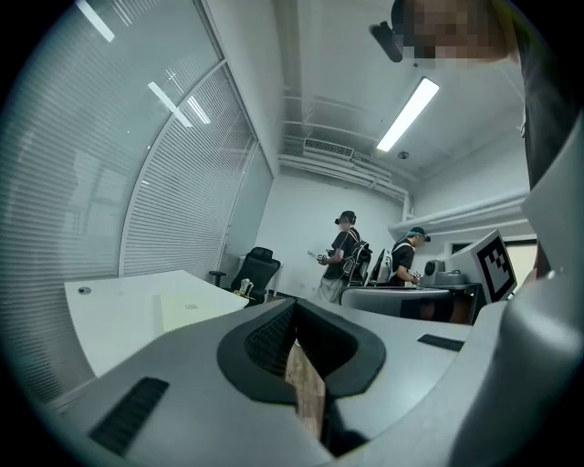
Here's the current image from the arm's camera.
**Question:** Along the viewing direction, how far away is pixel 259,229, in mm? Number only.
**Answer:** 2704

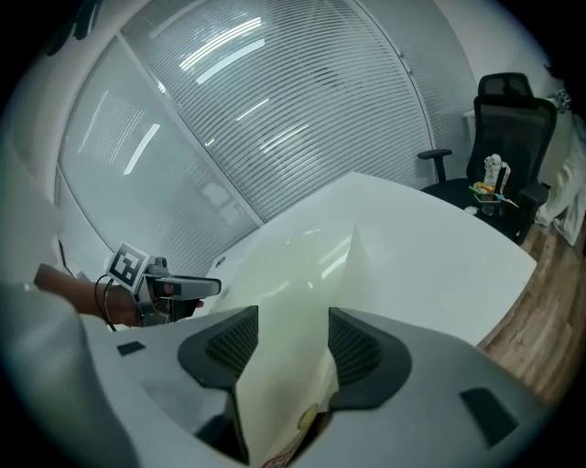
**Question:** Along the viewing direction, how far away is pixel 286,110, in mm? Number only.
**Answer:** 436

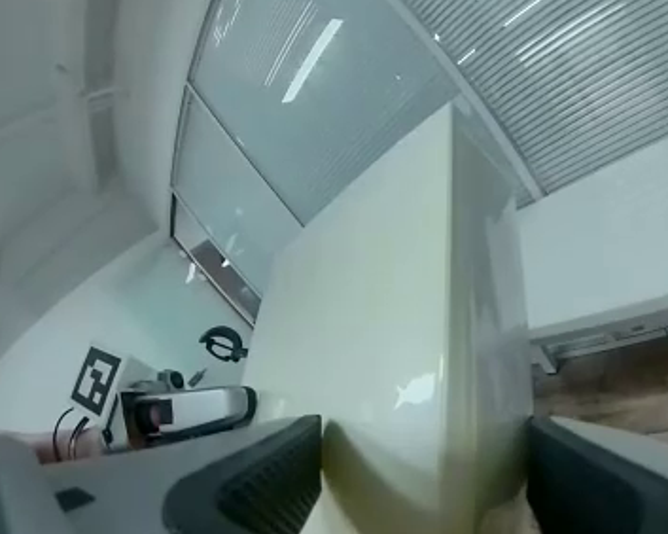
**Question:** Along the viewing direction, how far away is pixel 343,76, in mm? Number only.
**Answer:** 949

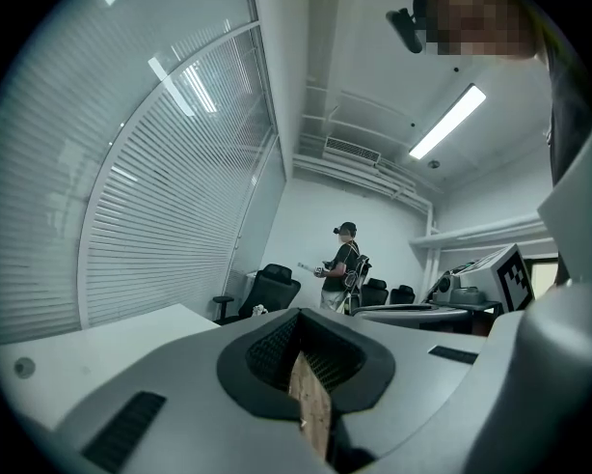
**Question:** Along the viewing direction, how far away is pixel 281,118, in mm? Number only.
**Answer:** 1289

